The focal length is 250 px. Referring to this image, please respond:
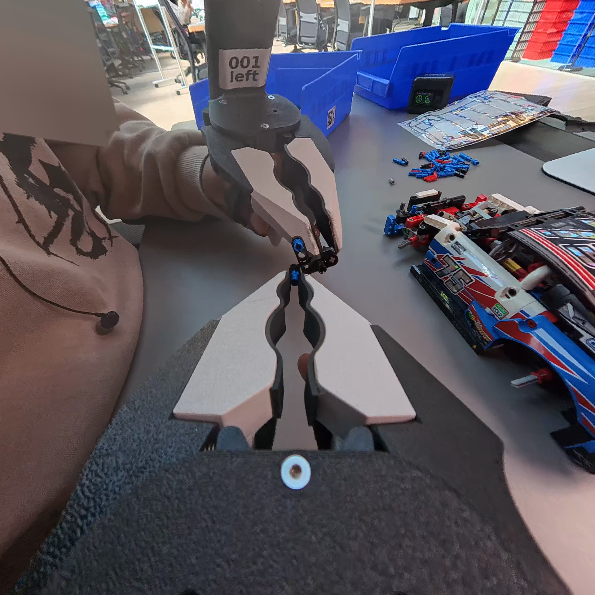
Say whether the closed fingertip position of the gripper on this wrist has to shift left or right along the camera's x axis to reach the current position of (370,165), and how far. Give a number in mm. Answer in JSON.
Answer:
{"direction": "right", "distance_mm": 117}

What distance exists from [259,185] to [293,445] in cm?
17.2

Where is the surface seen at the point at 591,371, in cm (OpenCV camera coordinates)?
(15.4, 3.9, 13.1)

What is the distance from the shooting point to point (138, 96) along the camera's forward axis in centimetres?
388.6

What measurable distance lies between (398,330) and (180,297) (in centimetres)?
21.0

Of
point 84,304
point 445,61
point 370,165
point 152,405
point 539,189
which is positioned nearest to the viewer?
point 152,405

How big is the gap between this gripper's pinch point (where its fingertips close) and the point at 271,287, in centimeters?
4.0

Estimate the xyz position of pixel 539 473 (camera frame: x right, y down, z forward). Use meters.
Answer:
(0.138, 0.100, 0.142)

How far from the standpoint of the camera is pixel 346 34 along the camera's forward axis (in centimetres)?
263.7

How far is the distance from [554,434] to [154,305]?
1.055 ft

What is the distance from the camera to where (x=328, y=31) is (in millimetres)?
3498

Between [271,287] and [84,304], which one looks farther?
[84,304]

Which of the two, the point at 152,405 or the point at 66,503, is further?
the point at 66,503

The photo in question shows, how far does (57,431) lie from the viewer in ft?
0.51

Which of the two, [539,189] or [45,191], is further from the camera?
[539,189]

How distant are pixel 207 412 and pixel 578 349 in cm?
19.3

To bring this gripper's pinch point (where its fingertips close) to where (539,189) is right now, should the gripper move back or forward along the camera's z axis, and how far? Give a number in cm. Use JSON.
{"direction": "forward", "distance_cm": 16.8}

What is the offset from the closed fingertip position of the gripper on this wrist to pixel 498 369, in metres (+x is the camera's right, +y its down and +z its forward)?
(0.146, 0.067, 0.029)

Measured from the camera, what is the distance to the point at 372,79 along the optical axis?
557 millimetres

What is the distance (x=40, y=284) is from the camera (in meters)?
0.18

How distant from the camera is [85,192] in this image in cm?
29.5

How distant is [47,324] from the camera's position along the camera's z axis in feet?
0.57

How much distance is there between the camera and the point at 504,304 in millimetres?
171

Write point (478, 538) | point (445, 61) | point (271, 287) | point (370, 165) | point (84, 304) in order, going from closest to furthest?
point (478, 538) → point (271, 287) → point (84, 304) → point (370, 165) → point (445, 61)

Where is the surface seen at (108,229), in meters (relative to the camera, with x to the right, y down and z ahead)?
(-0.210, -0.075, 0.278)

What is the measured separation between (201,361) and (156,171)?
0.30m

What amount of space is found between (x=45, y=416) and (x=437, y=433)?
21.3 cm
